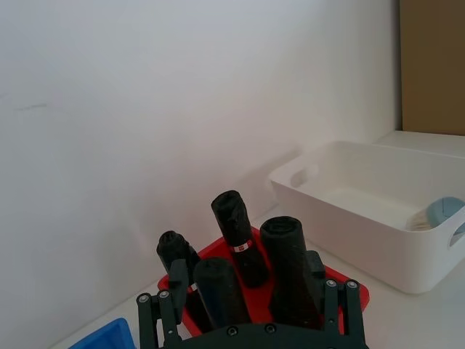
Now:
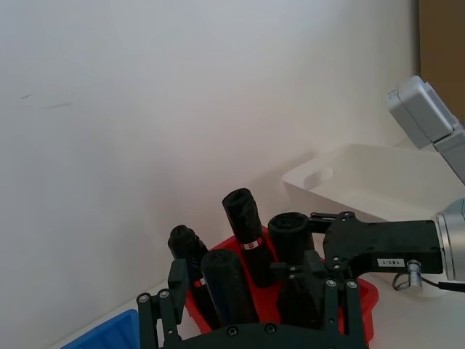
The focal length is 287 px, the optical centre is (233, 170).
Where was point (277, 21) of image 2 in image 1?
[261, 18]
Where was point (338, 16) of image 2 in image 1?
[321, 13]
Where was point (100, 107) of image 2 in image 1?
[79, 109]
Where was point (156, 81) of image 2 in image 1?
[138, 81]
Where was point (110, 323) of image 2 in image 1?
[98, 334]
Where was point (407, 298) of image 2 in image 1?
[393, 292]
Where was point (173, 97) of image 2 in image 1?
[156, 97]
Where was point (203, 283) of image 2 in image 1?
[194, 288]
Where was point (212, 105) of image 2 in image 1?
[197, 104]
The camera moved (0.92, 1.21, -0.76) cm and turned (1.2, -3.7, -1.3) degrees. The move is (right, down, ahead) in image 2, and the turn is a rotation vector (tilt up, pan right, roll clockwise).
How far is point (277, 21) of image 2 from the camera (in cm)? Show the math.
In image 1: (261, 18)
Lens distortion: small
With the camera's turn undone = (261, 18) rotated by (-1.2, 3.7, 1.3) degrees = (283, 25)
Shift in x = 283 - 277 = 6 px, too small to triangulate
Depth by eye: about 56.1 cm
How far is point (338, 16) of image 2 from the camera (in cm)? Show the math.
In image 1: (321, 13)
Lens distortion: small
With the camera's turn undone = (321, 13) rotated by (-1.2, 3.7, 1.3) degrees = (344, 20)
Shift in x = 344 - 338 = 6 px, too small to triangulate
Depth by eye: about 62.9 cm
